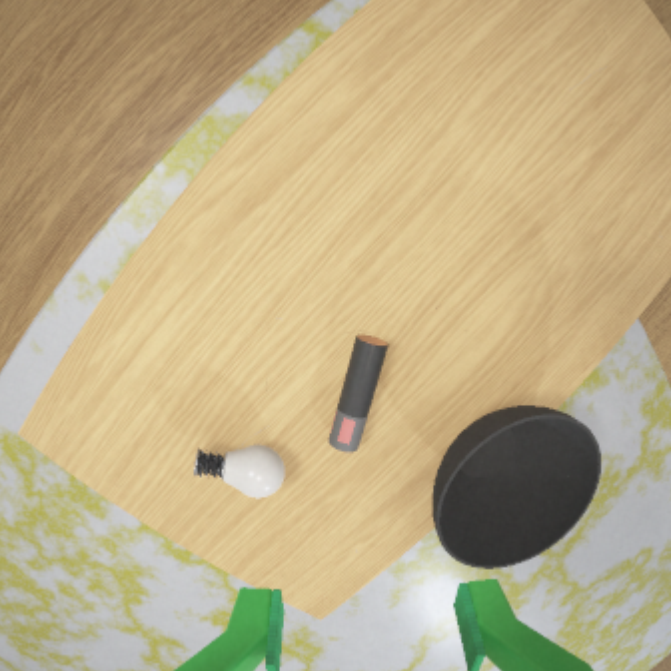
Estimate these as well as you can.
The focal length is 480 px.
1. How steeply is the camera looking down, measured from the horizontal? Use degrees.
about 71 deg
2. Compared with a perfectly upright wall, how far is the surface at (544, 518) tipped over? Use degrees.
about 20 deg
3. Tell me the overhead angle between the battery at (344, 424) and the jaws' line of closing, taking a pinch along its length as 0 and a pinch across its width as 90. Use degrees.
about 76 deg
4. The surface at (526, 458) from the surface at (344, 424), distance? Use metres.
about 0.13 meters
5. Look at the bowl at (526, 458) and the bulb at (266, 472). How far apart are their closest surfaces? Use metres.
about 0.08 meters
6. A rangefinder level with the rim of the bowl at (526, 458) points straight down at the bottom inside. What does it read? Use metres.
about 0.06 meters
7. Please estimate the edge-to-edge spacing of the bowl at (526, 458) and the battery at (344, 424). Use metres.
about 0.05 meters
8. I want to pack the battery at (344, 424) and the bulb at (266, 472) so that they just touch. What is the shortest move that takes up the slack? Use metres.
about 0.03 meters
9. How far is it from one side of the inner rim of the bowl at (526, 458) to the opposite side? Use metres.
about 0.10 meters
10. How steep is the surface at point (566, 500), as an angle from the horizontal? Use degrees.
about 73 deg
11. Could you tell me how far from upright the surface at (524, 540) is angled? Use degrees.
about 15 deg
